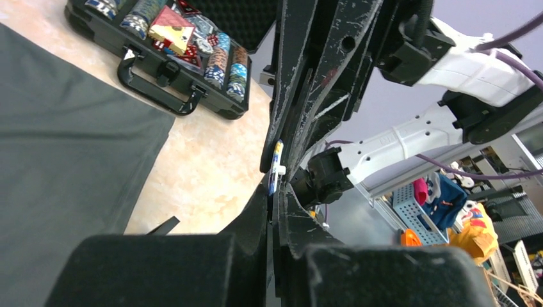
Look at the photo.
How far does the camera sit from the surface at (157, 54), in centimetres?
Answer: 47.0
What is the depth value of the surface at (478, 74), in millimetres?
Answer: 329
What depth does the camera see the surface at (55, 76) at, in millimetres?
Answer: 379
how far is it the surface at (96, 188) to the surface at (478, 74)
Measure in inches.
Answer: 19.3
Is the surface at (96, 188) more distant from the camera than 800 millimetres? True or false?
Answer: False.
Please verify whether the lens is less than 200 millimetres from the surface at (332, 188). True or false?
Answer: False.
